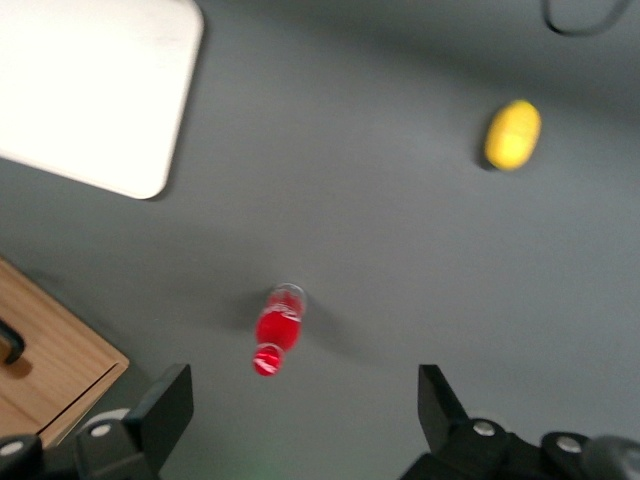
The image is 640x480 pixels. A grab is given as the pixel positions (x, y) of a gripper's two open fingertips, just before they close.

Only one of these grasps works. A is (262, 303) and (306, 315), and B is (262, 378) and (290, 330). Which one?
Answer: B

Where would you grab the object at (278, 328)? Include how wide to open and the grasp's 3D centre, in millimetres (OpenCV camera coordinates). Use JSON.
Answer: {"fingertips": [[241, 333], [298, 366]], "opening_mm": 73, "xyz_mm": [-59, 119, 419]}

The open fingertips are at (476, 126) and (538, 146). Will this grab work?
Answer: Yes

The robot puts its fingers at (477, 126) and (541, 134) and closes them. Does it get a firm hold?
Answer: Yes

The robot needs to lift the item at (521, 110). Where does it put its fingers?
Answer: [[476, 133], [539, 138]]

